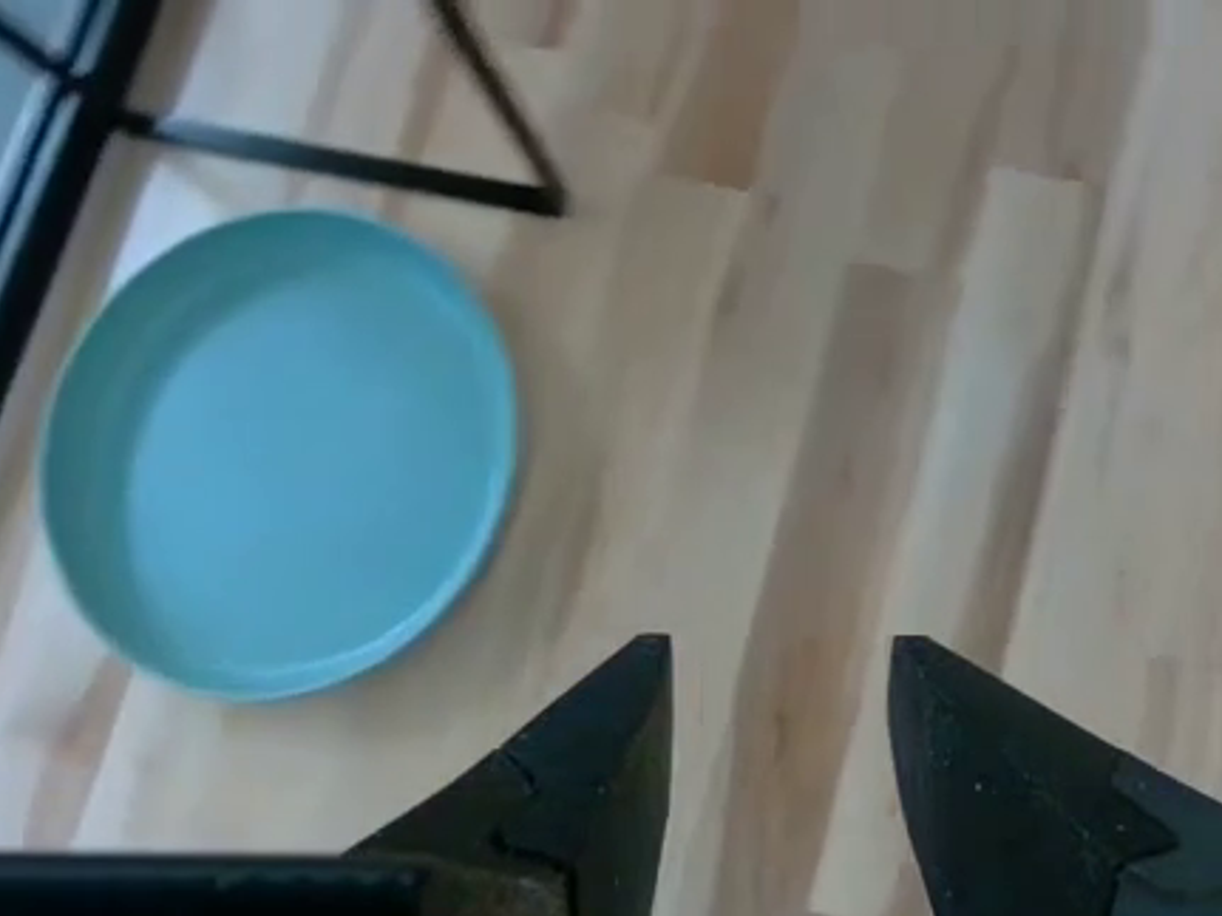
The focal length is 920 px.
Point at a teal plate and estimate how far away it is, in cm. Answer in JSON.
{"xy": [282, 449], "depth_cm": 35.6}
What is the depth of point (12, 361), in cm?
37.4
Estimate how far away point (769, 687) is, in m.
0.324
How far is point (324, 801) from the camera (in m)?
0.333
